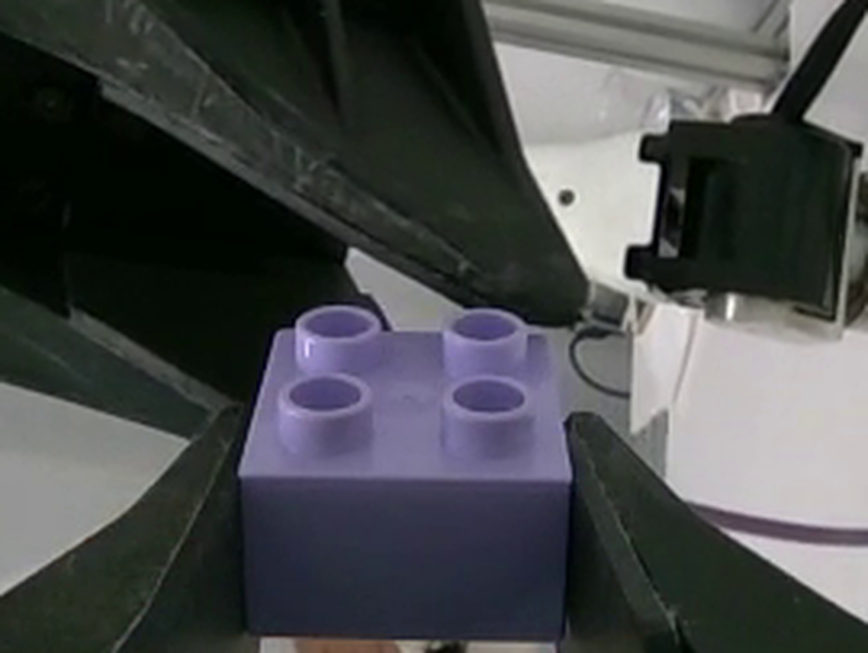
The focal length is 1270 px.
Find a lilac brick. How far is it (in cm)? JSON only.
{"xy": [406, 451], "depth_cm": 12.0}
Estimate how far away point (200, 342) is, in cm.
18.5
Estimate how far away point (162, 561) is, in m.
0.095
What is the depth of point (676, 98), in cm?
93.2
